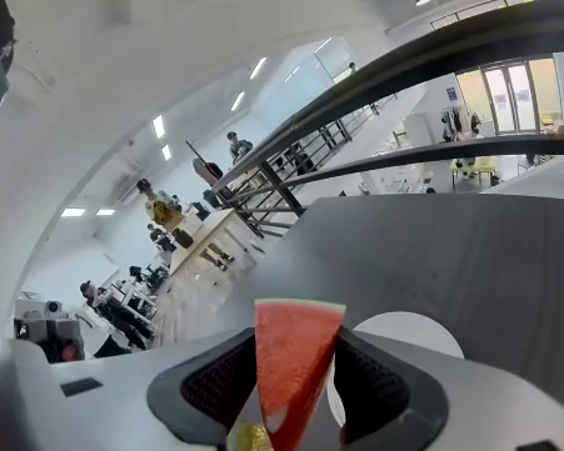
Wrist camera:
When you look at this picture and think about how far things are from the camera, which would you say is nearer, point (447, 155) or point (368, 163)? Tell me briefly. Point (447, 155), I think.
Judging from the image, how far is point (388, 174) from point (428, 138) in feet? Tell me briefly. It comes to 10.0 ft.
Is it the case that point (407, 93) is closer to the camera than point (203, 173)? No.
